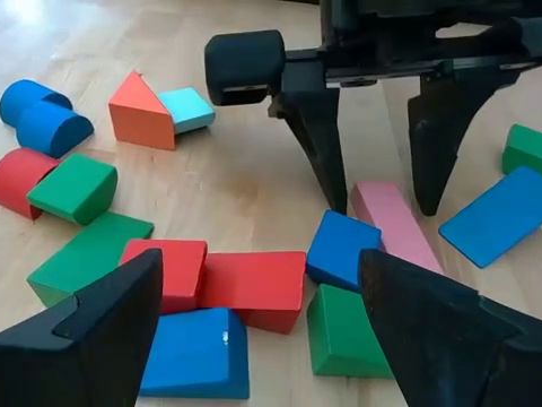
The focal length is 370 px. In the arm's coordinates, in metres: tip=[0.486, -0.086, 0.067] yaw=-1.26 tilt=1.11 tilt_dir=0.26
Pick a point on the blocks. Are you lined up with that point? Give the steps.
Blocks: pixel (248, 287)
Spot straight below the gripper: (239, 339)
Offset right in the picture ≈ 0.005 m
Offset up in the picture ≈ 0.023 m
Picture right, in the arm's axes = (cos(yaw), sin(yaw)) = (cos(-1.26), sin(-1.26)) = (0.306, -0.952)
Picture up, in the arm's axes = (-sin(yaw), cos(yaw)) = (0.952, 0.306)
Move = offset right × picture right + offset up × picture up = 0.005 × (0.306, -0.952) + 0.023 × (0.952, 0.306) = (0.023, 0.002) m
New position = tip + move = (0.486, -0.086) + (0.023, 0.002) = (0.509, -0.084) m
Length of the move = √(0.023² + 0.002²) = 0.023 m
Lined up (within 0.02 m)? 0.023 ≥ 0.02, so no
